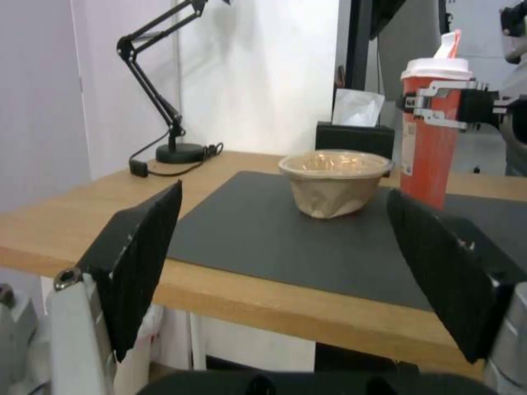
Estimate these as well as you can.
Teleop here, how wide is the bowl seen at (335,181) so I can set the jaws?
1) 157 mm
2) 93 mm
1
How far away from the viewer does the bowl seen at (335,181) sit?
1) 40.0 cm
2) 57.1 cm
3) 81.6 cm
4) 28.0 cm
1
